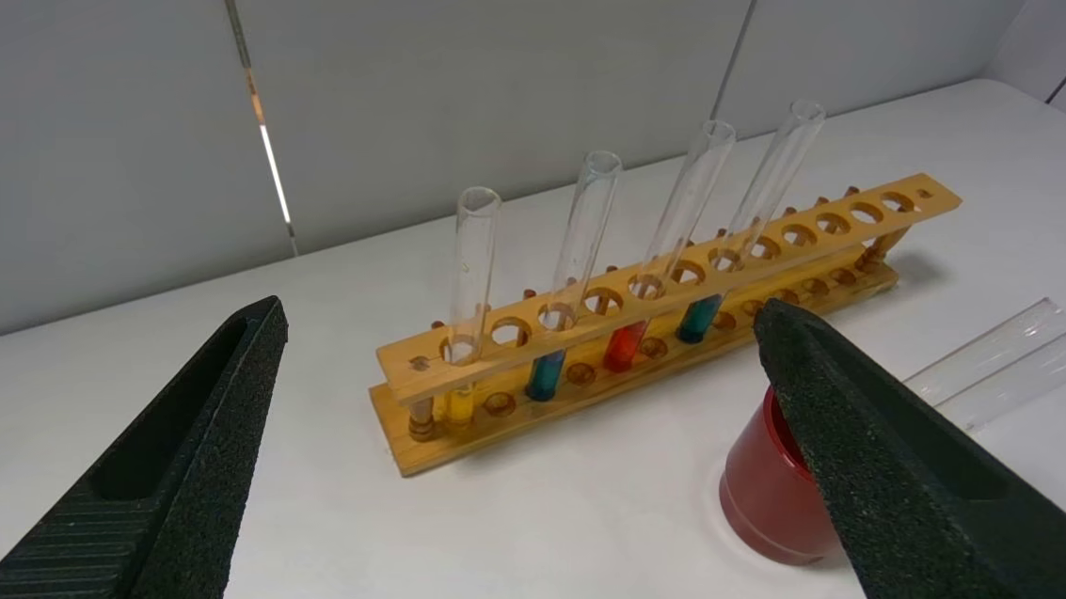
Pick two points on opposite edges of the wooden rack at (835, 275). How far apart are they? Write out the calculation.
True span: about 39.3 cm
Opposite edges: (378, 417), (907, 228)
Span in the image = sqrt((907 - 378)^2 + (417 - 228)^2) = 562 px
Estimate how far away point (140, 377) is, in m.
0.420
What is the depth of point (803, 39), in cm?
56.0
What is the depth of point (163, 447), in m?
0.085
